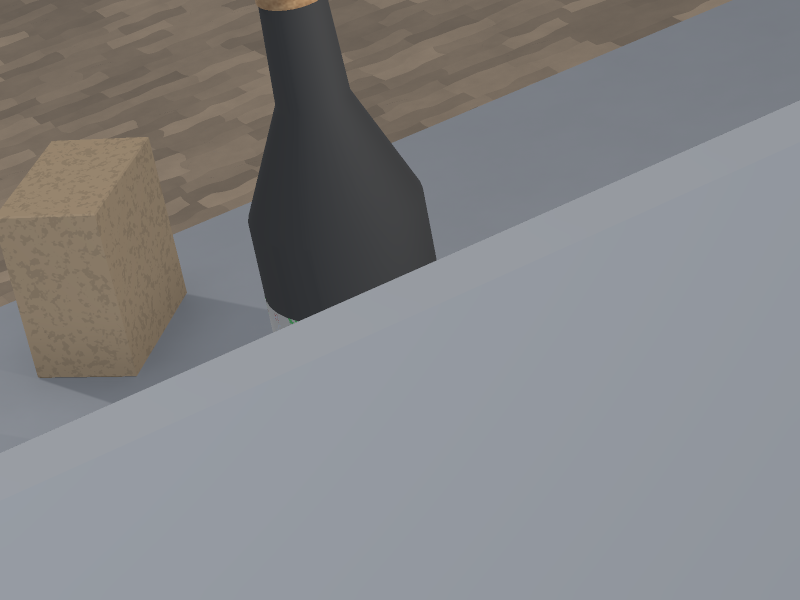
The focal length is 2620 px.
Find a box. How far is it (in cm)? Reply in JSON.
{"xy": [92, 257], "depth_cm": 136.1}
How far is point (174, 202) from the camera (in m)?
3.390
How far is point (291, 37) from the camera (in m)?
1.064
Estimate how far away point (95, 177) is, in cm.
138.4
